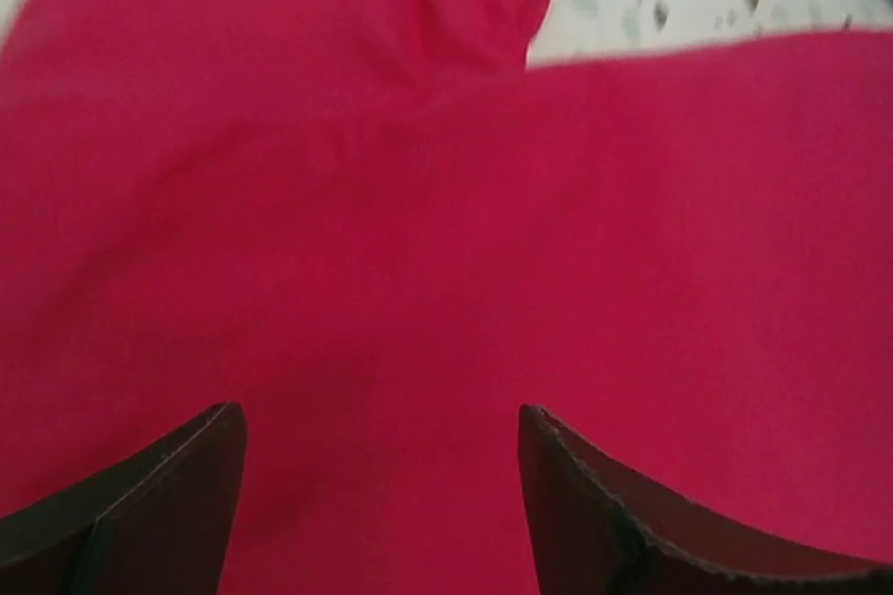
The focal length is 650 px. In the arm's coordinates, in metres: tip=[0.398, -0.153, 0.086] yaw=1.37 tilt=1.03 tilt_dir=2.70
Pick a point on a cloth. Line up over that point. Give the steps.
Cloth: at (313, 210)
Going straight down, the gripper lands at: (308, 413)
Gap right in the image ≈ -0.001 m
Gap up in the image ≈ 0.068 m
Image right, in the arm's axes = (cos(yaw), sin(yaw)) = (cos(1.37), sin(1.37)) = (0.199, 0.980)
Image up, in the arm's axes = (-sin(yaw), cos(yaw)) = (-0.980, 0.199)
Move = gap right × image right + gap up × image up = -0.001 × (0.199, 0.980) + 0.068 × (-0.980, 0.199) = (-0.067, 0.013) m
Target = tip + move = (0.398, -0.153) + (-0.067, 0.013) = (0.331, -0.140) m
Distance to move = √((-0.067)² + 0.013²) = 0.068 m
Lined up before the move (within 0.02 m)? 0.068 ≥ 0.02, so no
